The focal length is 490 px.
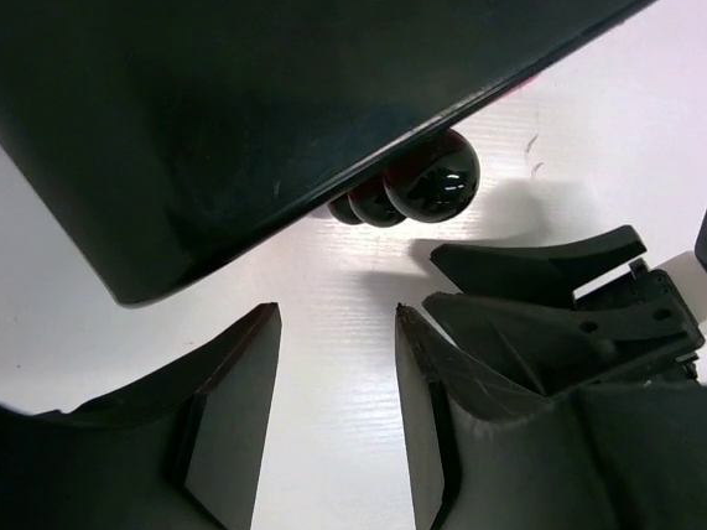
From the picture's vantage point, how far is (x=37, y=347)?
0.27 metres

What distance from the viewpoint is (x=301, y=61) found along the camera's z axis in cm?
10.9

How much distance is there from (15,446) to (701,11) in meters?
0.47

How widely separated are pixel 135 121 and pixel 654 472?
0.11 m

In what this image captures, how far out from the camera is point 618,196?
354mm

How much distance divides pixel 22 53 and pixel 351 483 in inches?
12.22

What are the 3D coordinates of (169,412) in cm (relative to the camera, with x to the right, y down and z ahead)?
(-2.6, 2.1, 6.8)

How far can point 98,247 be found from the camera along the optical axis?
0.366 ft

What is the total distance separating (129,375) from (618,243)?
300 mm

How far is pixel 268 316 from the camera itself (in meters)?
0.13

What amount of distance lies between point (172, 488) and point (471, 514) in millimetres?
39

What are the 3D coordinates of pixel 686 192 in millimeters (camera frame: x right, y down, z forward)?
(257, -56, 369)

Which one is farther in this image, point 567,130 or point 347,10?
point 567,130

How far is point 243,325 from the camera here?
12.4 cm

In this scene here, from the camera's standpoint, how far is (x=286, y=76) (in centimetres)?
10.9

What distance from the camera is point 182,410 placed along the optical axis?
0.236 feet

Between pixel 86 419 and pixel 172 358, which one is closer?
pixel 86 419

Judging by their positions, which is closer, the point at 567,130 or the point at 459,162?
the point at 459,162

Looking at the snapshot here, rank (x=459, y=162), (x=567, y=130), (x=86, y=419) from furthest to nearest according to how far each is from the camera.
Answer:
1. (x=567, y=130)
2. (x=459, y=162)
3. (x=86, y=419)

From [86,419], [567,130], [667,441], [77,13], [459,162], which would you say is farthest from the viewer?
[567,130]

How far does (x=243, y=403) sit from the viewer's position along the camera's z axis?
0.10 meters

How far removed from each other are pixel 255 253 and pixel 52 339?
0.12 m

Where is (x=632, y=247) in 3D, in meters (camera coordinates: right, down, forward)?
(0.164, -0.011, 0.283)
